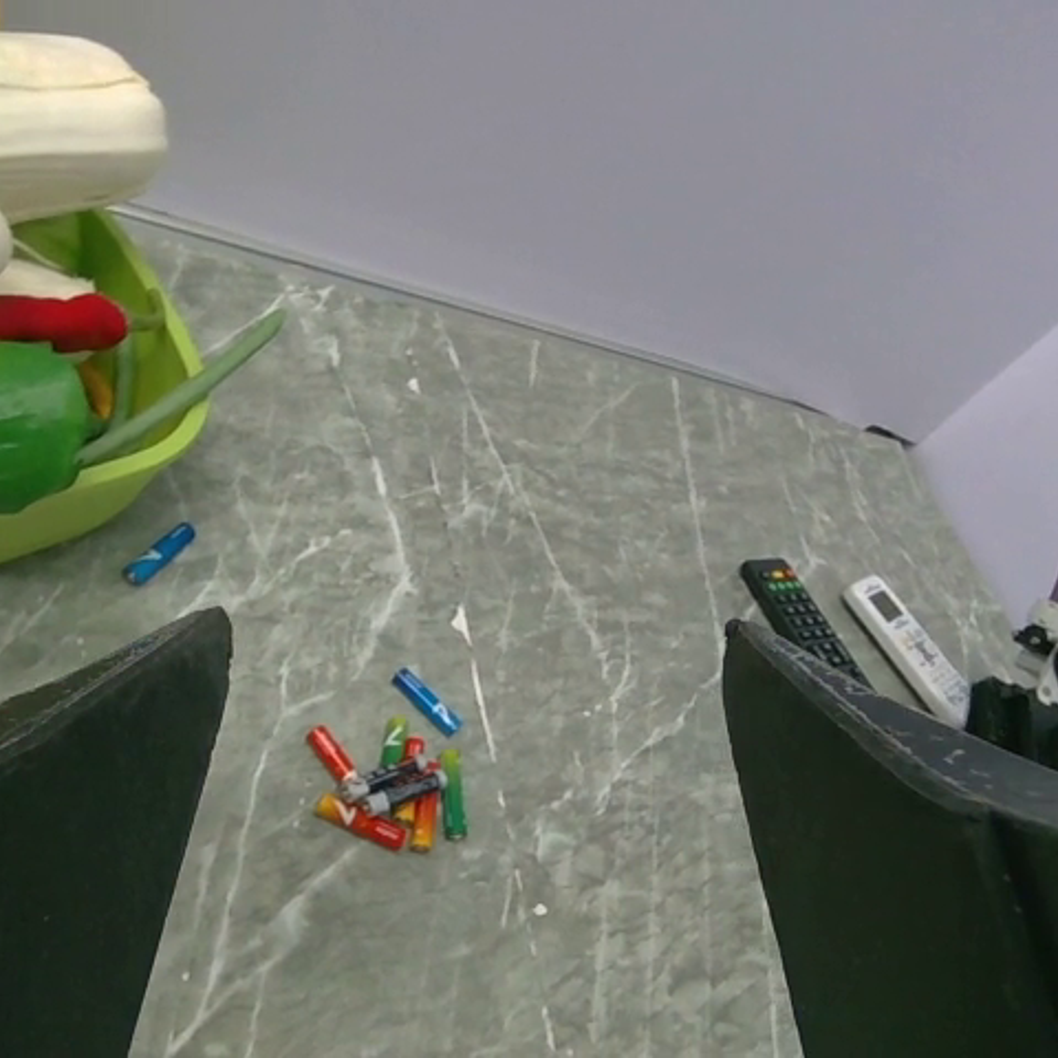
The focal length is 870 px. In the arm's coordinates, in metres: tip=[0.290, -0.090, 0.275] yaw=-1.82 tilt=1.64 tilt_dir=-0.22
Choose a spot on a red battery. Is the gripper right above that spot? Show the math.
Red battery: at (331, 754)
Going straight down, the gripper lands at: (165, 1013)
Gap right in the picture ≈ 0.043 m
Gap up in the picture ≈ 0.114 m
Picture right, in the arm's axes = (cos(yaw), sin(yaw)) = (cos(-1.82), sin(-1.82)) = (-0.247, -0.969)
Picture up, in the arm's axes = (-sin(yaw), cos(yaw)) = (0.969, -0.247)
Move = gap right × picture right + gap up × picture up = 0.043 × (-0.247, -0.969) + 0.114 × (0.969, -0.247) = (0.100, -0.070) m
Goal = tip + move = (0.290, -0.090) + (0.100, -0.070) = (0.390, -0.160) m
Distance to move = √(0.100² + (-0.070)²) = 0.122 m
Lined up (within 0.02 m)? 0.122 ≥ 0.02, so no
